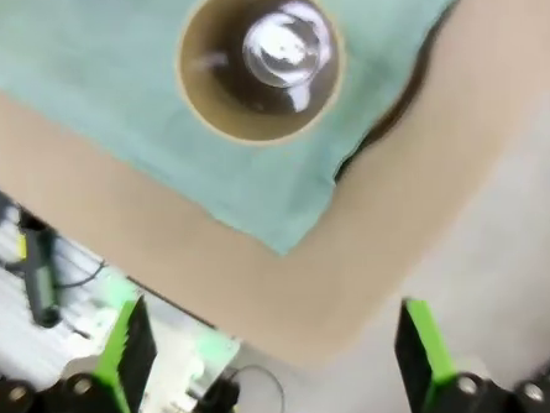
Q: Which sits further from the lens, the spot at pixel [347, 255] or the spot at pixel [141, 371]? Answer in a sentence.
A: Given the spot at pixel [141, 371] and the spot at pixel [347, 255], the farther one from the lens is the spot at pixel [347, 255].
Q: Please tell me the depth of the spot at pixel [375, 344] as seen from the camera. Answer in a sentence.
A: The spot at pixel [375, 344] appears at a camera distance of 157.8 cm.
Q: is the spot at pixel [286, 391] more distant from the lens than the spot at pixel [66, 267]
Reply YES or NO.
A: YES.
Q: depth of the spot at pixel [397, 234]
Answer in a sentence.
A: The distance between the lens and the spot at pixel [397, 234] is 42.3 cm.
Q: what depth is the spot at pixel [219, 125] at
Answer in a sentence.
A: From the lens, the spot at pixel [219, 125] is about 24.0 cm away.
Q: The spot at pixel [219, 125] to the spot at pixel [141, 371], how far? Answer in a sentence.
A: The Euclidean distance from the spot at pixel [219, 125] to the spot at pixel [141, 371] measures 14.9 cm.
